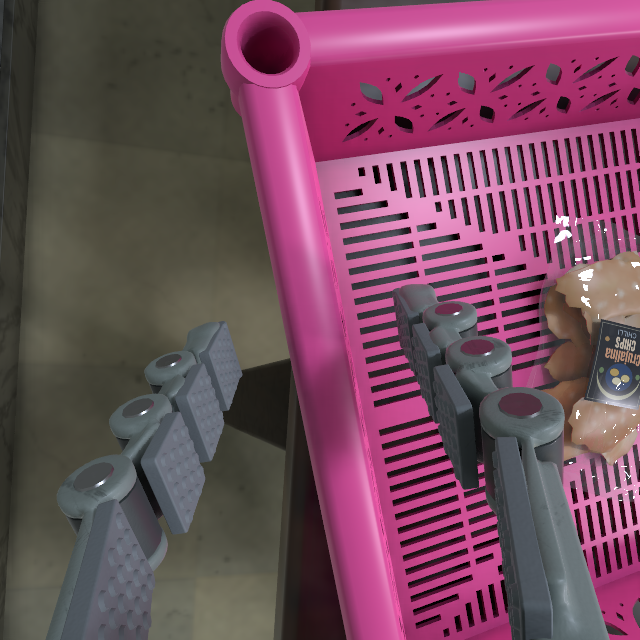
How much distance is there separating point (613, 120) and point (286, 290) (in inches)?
8.21

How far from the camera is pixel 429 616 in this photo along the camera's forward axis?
0.230 m

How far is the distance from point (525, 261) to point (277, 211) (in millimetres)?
144

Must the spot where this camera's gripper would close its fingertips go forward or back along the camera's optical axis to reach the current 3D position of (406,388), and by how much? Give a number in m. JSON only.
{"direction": "forward", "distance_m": 0.074}

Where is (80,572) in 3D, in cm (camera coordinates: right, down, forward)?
(-3.8, 4.0, 7.5)

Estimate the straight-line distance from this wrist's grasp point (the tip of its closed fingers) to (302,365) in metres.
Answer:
0.010

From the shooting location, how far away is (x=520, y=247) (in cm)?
24.2

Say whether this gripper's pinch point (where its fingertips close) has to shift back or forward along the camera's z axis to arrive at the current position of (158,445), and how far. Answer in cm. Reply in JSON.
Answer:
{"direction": "back", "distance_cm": 4.7}

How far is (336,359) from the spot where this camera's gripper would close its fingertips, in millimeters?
12

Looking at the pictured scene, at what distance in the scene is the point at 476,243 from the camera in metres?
0.229

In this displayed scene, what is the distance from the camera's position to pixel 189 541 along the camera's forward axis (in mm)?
952

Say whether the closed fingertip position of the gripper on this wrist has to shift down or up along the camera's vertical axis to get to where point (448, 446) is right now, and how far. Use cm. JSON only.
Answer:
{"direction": "down", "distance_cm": 1.8}

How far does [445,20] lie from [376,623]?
213mm

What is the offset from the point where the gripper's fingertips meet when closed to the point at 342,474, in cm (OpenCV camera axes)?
(1.0, 4.1, 1.2)

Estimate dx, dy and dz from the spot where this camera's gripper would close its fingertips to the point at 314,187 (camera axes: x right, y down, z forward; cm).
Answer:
(0.0, -5.6, 0.7)

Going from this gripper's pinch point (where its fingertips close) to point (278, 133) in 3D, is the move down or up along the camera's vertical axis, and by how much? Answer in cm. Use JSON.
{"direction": "up", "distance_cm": 7.2}

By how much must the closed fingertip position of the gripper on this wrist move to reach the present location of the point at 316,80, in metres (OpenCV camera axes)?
(0.001, -0.095, 0.014)

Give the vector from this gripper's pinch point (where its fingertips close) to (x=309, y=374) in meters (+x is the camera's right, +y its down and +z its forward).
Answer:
(-0.002, 0.007, 0.008)

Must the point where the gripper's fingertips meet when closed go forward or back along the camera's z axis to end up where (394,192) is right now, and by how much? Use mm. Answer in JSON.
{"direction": "forward", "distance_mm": 70}

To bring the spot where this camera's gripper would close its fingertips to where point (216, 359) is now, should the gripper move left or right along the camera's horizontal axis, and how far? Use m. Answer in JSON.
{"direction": "left", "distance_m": 0.031}
